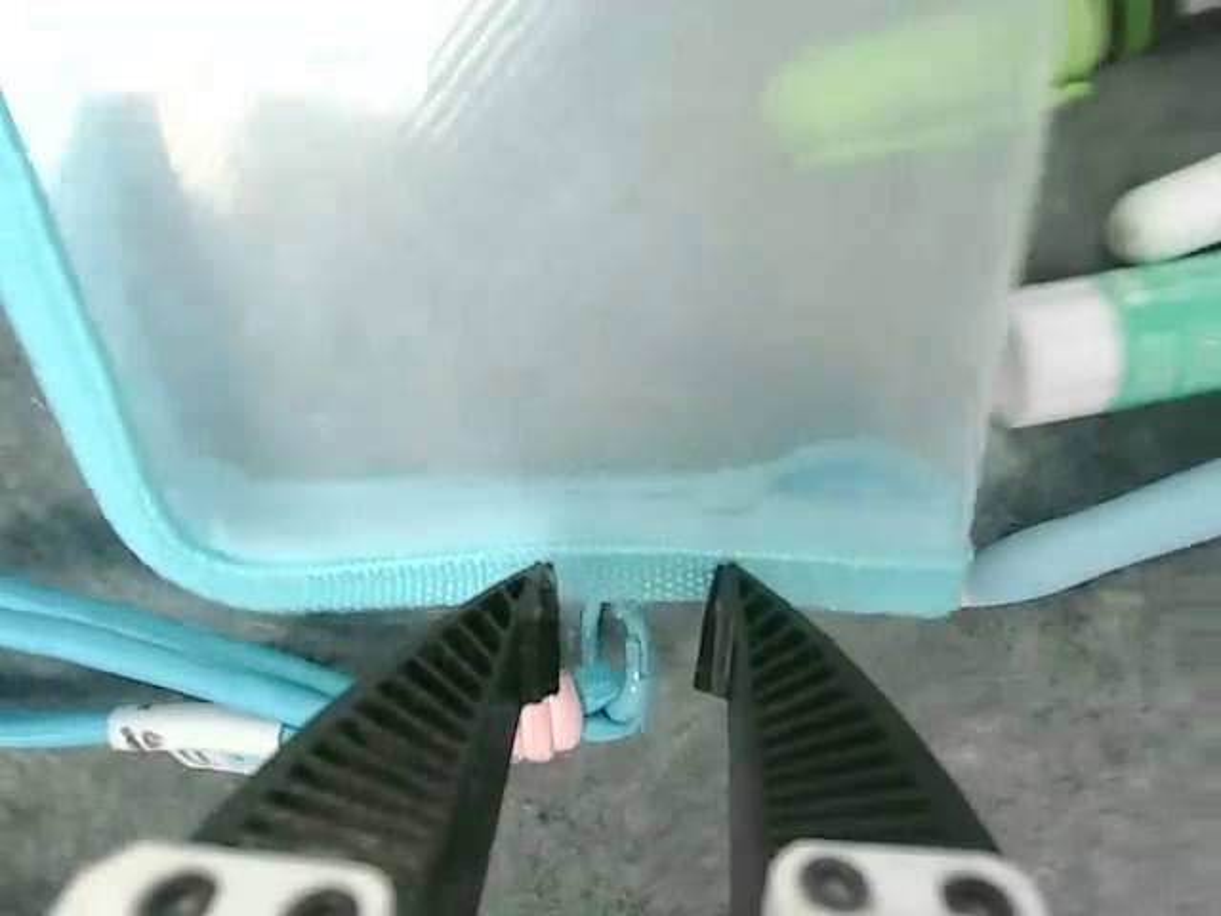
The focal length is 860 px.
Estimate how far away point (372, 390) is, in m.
0.138
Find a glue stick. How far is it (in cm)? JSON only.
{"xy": [1120, 338], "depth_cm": 11.9}
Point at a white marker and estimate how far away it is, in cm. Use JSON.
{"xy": [1164, 220], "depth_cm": 12.1}
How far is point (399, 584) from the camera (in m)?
0.140
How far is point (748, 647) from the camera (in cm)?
11.2
